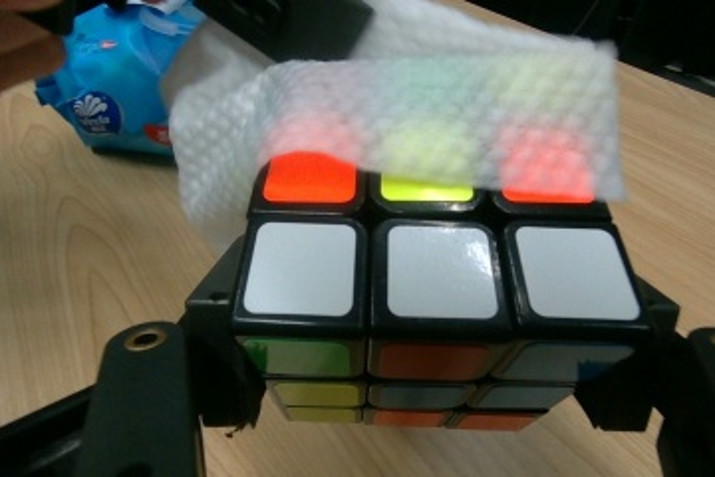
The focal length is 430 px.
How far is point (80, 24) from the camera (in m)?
0.261
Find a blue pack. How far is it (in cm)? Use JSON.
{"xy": [124, 44], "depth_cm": 24.7}
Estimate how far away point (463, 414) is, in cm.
8.7
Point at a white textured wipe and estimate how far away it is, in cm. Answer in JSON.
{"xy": [463, 102], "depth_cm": 9.1}
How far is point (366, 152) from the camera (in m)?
0.077
